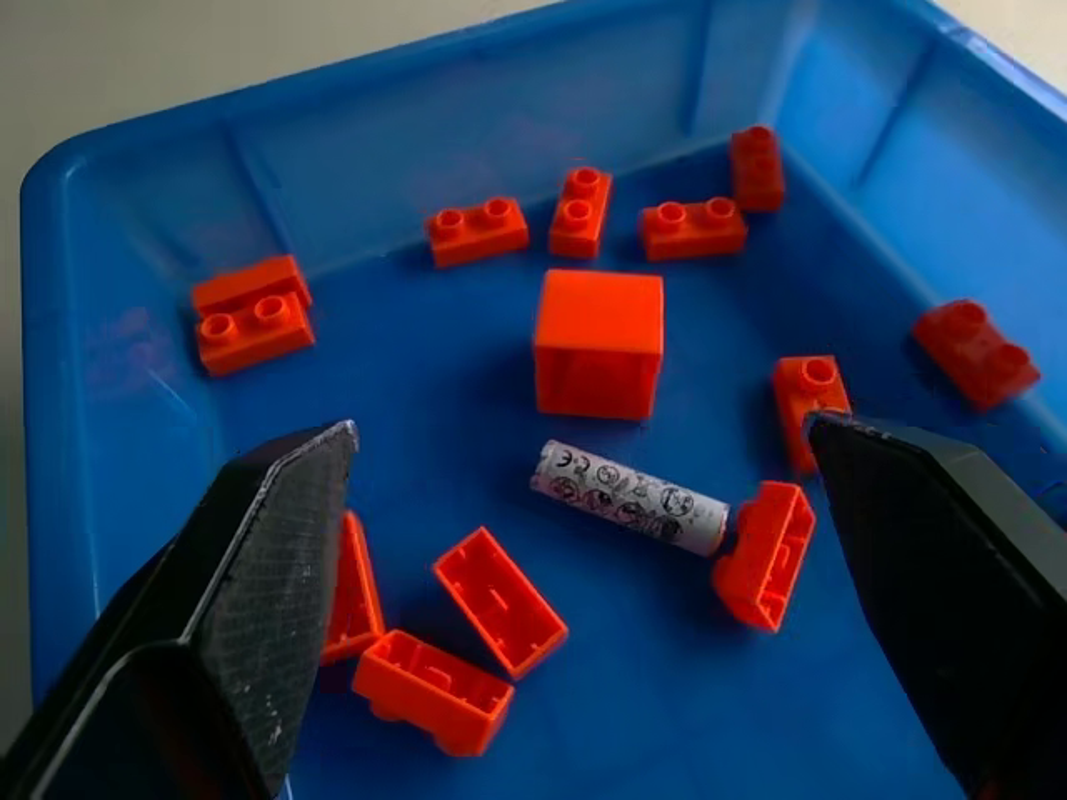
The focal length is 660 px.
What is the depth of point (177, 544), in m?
0.064
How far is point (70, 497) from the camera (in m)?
0.117
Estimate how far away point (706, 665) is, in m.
0.146
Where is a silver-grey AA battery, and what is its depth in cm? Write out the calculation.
Location: (587, 482)
Endpoints: (538, 464), (723, 532)
Span in the image = sqrt((723 - 538)^2 + (532 - 464)^2) = 197 px
Real span: about 4.7 cm
Depth = focal length * real span / span in the image = 660 * 4.7 / 197 = 15.7 cm
